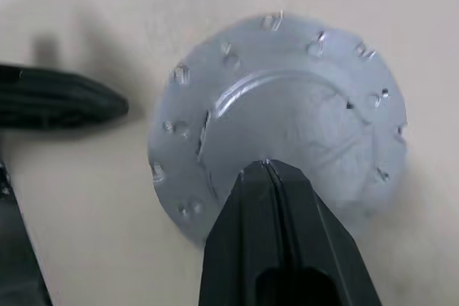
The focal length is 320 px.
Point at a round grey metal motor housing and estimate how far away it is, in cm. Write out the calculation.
Position in the image: (289, 89)
Endpoints: (149, 134), (405, 116)
Span in the image = sqrt((405 - 149)^2 + (134 - 116)^2) = 257 px
Actual span: about 8.7 cm
Depth = focal length * actual span / span in the image = 320 * 8.7 / 257 = 10.8 cm
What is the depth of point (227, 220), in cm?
6.8
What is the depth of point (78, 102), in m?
0.165
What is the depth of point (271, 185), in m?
0.075
